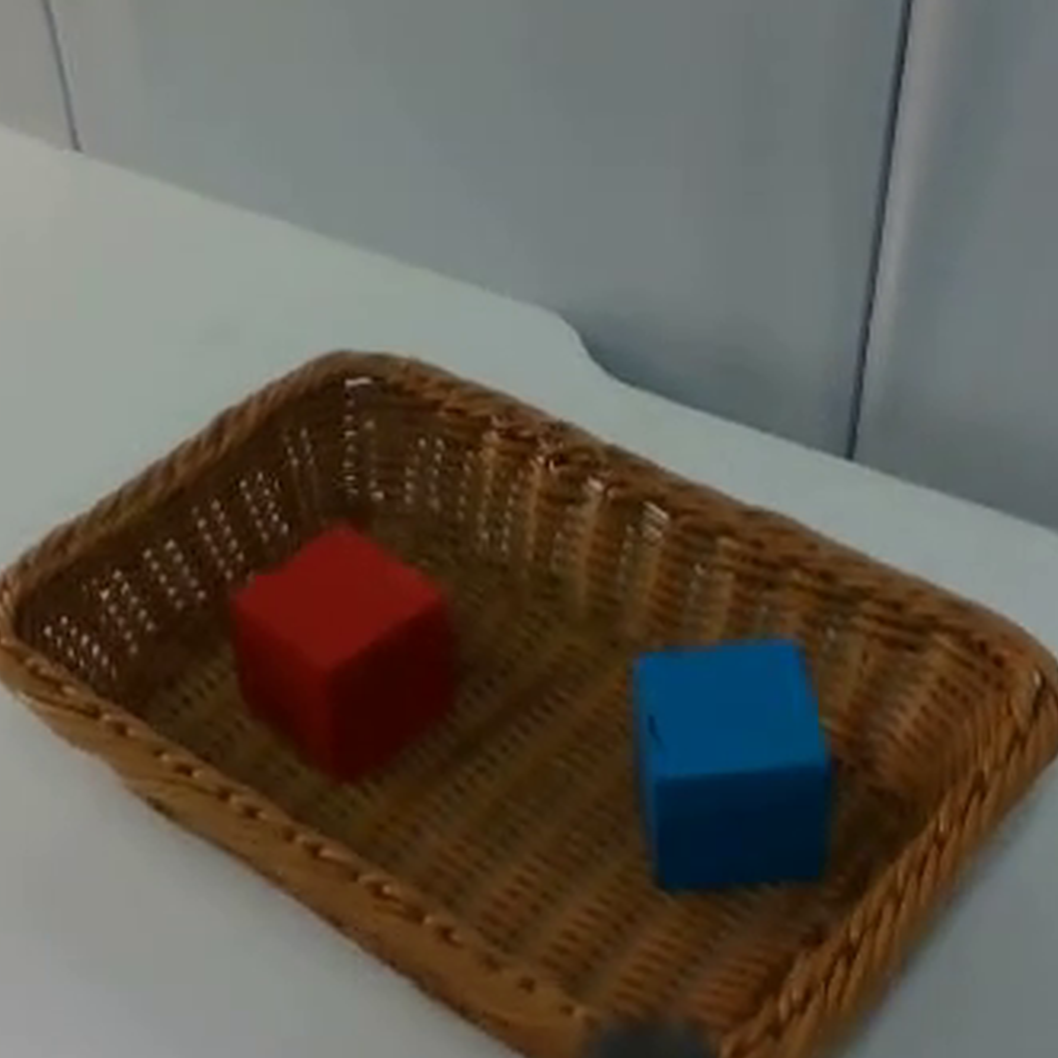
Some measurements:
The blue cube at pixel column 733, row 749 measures 5 cm across.
